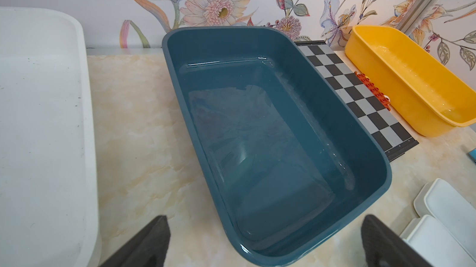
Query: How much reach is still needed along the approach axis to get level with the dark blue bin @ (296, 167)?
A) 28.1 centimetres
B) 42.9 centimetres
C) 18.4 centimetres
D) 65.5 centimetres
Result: C)
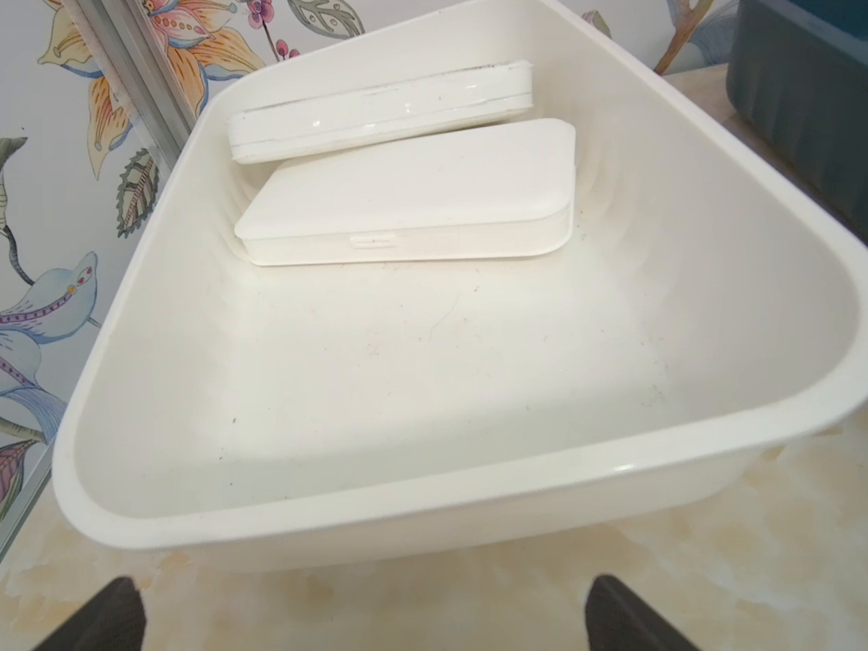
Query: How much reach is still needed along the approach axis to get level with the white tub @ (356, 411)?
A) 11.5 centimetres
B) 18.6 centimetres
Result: A)
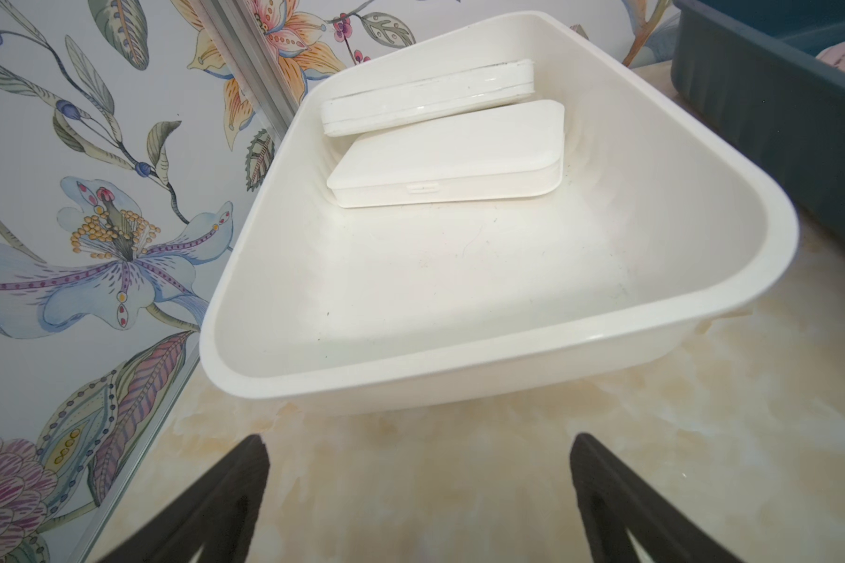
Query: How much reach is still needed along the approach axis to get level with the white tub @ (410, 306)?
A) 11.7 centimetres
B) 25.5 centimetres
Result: A)
